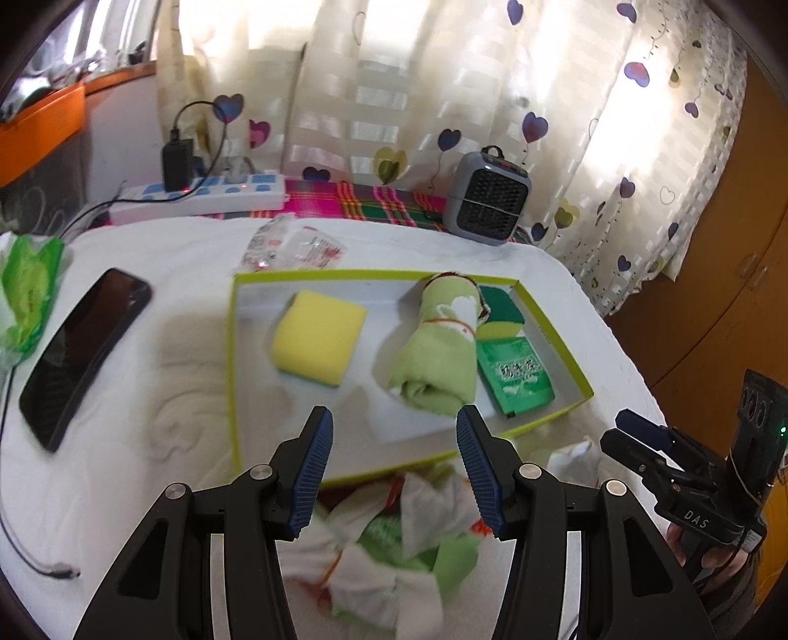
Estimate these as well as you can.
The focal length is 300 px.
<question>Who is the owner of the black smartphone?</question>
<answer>The photo cannot tell.</answer>
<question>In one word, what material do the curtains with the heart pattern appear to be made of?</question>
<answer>Fabric</answer>
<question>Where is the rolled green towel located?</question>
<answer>The rolled green towel is in the white tray with the green rim.</answer>
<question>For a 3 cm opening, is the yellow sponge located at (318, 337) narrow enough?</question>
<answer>no</answer>
